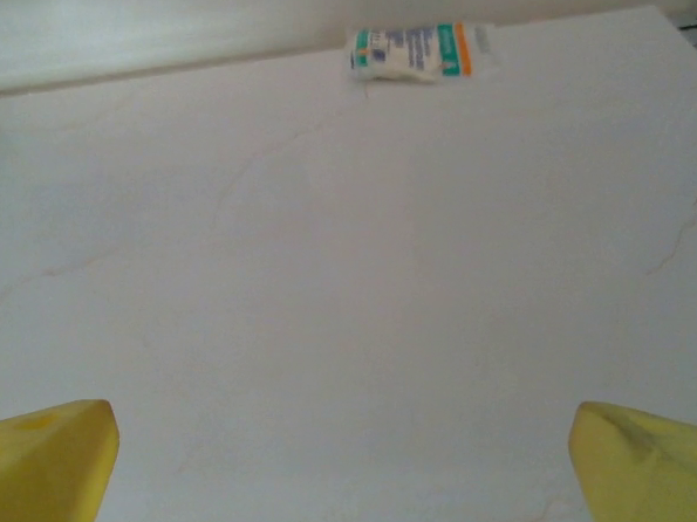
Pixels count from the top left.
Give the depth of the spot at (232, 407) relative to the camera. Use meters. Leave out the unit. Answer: 0.212
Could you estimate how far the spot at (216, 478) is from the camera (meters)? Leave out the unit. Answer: 0.194
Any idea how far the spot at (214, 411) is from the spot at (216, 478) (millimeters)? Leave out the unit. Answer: 30
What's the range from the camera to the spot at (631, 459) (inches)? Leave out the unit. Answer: 3.0
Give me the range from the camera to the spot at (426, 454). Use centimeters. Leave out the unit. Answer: 19.0
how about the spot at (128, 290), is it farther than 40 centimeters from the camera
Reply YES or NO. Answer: NO.
